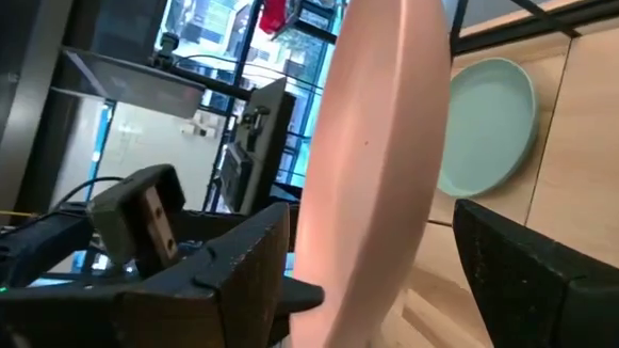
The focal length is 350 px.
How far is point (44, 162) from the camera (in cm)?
286.9
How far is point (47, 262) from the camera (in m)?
0.29
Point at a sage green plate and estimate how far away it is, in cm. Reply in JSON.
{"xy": [487, 124], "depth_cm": 46.0}
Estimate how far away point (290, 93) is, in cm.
103.8
